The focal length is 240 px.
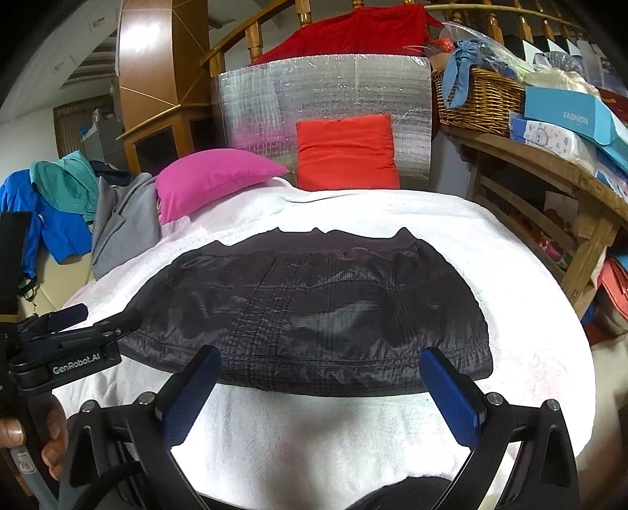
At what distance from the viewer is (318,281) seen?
30.4 cm

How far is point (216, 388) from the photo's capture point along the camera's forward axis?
9.57 inches

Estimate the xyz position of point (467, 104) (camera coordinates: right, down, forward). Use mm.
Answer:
(466, -524, 500)

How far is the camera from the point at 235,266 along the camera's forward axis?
1.166 feet

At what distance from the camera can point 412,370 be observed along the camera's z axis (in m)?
0.211

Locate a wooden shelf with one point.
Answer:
[549,173]

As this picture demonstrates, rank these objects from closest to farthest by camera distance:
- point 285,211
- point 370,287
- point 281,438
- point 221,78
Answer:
point 281,438
point 370,287
point 285,211
point 221,78

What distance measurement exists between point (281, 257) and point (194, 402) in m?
0.303

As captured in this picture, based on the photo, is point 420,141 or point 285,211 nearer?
point 285,211

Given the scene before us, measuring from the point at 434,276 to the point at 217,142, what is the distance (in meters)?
1.145

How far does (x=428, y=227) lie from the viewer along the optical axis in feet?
1.745

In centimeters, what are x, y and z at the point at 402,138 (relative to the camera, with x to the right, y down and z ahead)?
(38.0, -60.0, 90.4)

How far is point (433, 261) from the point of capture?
32.5 cm

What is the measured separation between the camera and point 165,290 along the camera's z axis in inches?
13.05

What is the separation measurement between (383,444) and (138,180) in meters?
1.031

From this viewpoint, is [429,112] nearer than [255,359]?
No

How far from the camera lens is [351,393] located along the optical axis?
0.217 meters

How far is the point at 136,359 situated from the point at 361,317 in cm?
30.6
